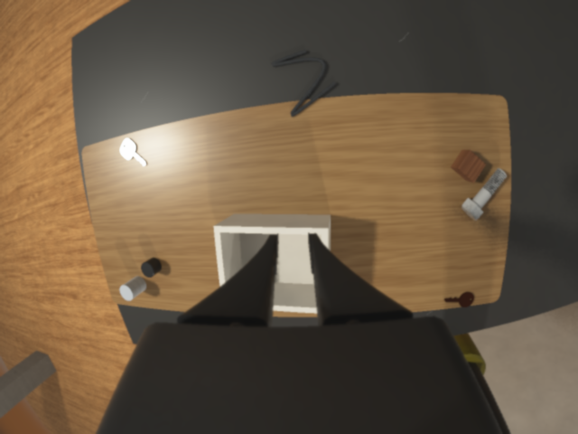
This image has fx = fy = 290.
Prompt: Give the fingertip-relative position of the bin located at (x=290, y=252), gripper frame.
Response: left 0.0 inches; down 4.5 inches; forward 6.9 inches

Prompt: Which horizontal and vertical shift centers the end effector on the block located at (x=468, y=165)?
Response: right 7.6 inches; up 0.4 inches

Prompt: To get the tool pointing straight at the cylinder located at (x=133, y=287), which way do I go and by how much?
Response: left 9.3 inches; down 7.2 inches

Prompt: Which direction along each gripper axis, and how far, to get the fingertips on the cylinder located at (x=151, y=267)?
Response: left 7.8 inches; down 5.8 inches; forward 7.2 inches

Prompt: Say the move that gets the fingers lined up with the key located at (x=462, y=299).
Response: right 9.0 inches; down 6.5 inches

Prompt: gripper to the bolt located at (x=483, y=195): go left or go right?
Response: right

